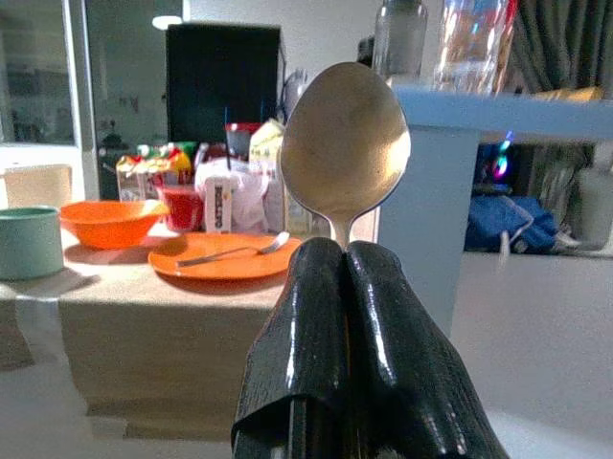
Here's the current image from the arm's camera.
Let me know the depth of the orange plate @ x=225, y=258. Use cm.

Around 57.0 cm

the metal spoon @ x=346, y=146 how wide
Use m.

Around 0.046 m

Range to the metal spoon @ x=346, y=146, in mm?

Around 133 mm

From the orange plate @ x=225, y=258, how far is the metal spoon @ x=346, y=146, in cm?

Around 46.4 cm

